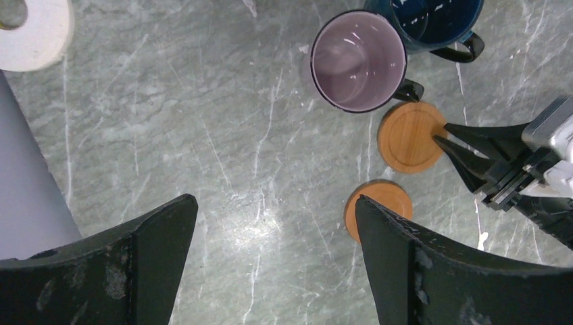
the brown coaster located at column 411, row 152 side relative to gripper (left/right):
right
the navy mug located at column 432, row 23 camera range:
13 inches
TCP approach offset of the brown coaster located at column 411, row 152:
6 inches
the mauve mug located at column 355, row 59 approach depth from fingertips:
9 inches
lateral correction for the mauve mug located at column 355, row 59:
right
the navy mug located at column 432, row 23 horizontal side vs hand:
right
